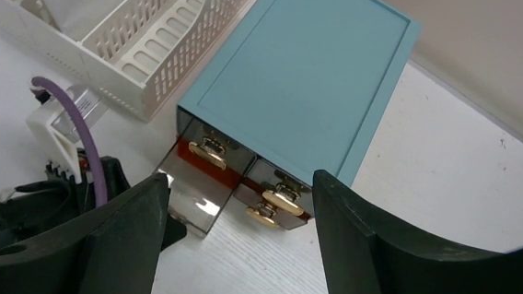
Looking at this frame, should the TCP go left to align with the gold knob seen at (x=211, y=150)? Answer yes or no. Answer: Yes
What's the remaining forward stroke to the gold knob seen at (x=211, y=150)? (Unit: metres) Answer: ~0.115 m
